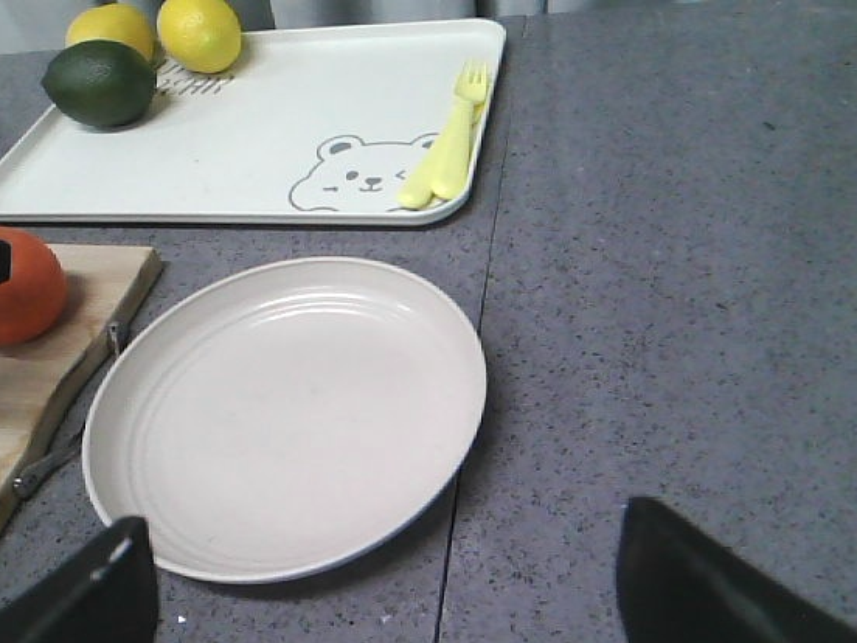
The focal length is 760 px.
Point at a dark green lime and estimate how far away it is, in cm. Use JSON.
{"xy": [100, 81], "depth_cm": 59.2}
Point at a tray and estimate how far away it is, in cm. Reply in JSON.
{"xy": [258, 140], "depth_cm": 58.6}
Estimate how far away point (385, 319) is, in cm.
42.1
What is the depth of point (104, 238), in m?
0.534
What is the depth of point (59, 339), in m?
0.444
